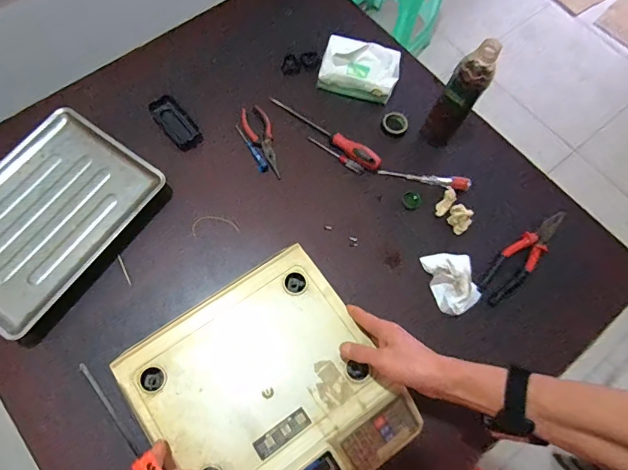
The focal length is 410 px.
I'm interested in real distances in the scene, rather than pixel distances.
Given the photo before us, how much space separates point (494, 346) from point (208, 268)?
47.8 cm

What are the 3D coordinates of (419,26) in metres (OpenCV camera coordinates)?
(0.429, -0.855, 1.760)

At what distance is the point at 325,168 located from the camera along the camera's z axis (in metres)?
0.762

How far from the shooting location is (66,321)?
0.613 m

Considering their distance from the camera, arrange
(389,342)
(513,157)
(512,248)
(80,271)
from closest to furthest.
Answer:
(389,342)
(80,271)
(512,248)
(513,157)

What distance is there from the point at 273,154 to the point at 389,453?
20.50 inches

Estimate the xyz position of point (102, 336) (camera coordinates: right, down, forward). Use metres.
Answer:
(-0.333, 0.160, 0.621)

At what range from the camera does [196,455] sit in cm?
50.8

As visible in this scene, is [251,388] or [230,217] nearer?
[251,388]

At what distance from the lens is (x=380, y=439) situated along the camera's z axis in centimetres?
56.5

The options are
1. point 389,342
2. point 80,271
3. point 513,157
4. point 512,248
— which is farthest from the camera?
point 513,157

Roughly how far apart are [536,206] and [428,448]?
1.484 feet

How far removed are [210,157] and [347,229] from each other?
0.285 meters

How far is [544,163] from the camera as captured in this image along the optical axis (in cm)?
184.8

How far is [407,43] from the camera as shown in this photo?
1.737 meters

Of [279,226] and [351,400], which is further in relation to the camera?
[279,226]

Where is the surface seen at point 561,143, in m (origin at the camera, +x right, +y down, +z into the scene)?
(0.998, -0.370, 1.768)

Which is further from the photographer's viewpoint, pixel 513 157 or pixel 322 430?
pixel 513 157

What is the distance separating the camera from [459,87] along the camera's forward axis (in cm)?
67.7

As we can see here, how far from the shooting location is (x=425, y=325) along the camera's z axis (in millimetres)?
690

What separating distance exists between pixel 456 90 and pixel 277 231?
368mm

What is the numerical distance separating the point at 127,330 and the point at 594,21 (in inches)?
91.13

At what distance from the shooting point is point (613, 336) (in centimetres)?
143.5
